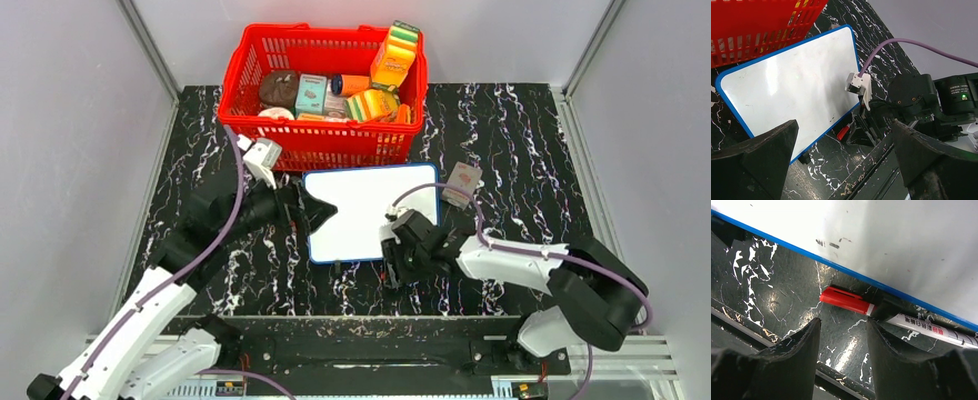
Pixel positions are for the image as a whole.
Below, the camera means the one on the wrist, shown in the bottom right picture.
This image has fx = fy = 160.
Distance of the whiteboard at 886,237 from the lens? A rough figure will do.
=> 7 centimetres.
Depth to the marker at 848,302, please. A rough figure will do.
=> 14 centimetres.
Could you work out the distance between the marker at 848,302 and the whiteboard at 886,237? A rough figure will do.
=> 7 centimetres.
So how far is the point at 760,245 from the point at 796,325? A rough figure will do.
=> 9 centimetres.
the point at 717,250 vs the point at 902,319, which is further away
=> The point at 717,250.
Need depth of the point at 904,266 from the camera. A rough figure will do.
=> 8 centimetres.
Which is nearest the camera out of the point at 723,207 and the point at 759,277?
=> The point at 723,207.
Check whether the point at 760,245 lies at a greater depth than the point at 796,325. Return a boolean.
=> False
